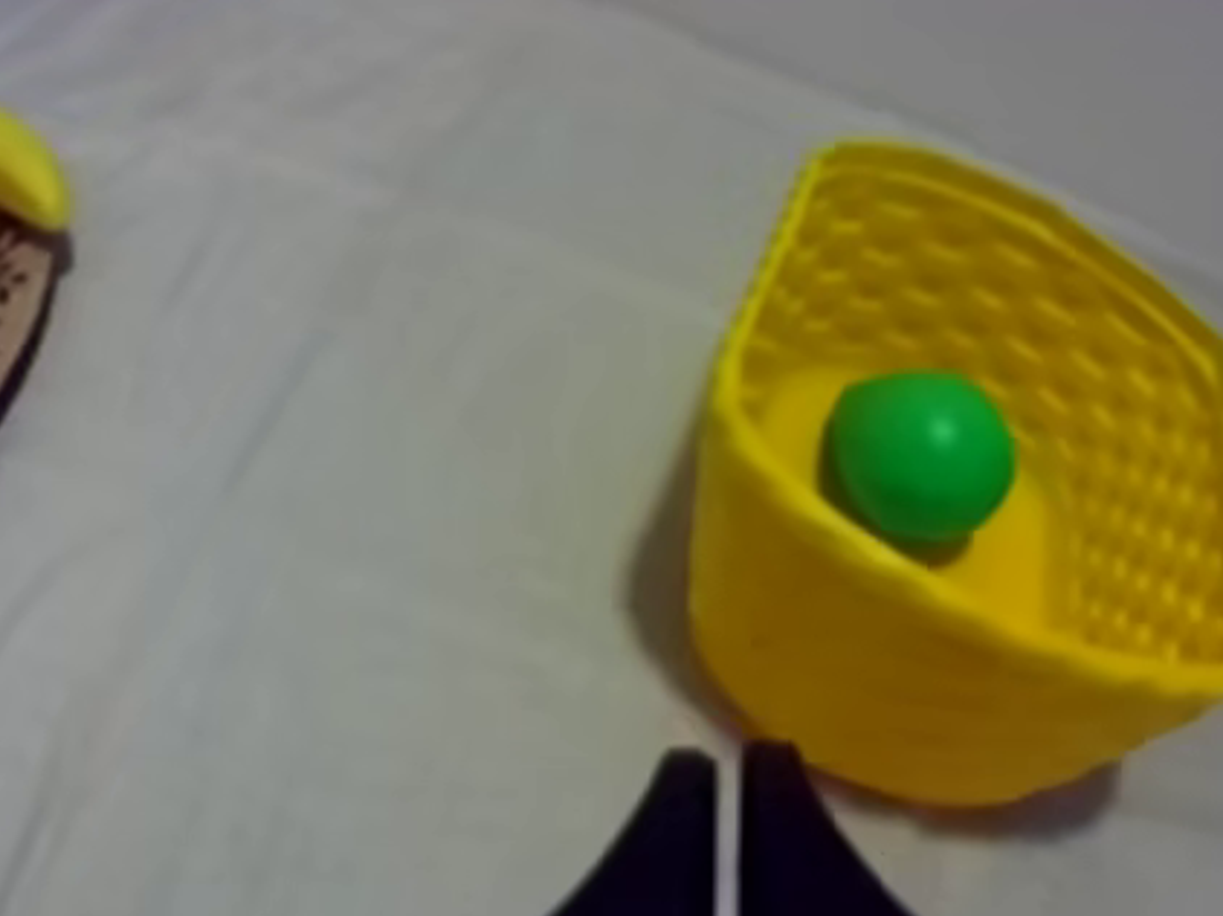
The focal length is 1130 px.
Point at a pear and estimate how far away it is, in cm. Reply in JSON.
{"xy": [917, 459], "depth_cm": 36.3}
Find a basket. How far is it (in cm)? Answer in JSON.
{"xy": [928, 671], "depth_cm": 26.8}
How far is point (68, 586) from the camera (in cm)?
26.6
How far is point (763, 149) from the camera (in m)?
0.539
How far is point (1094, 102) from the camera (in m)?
0.585
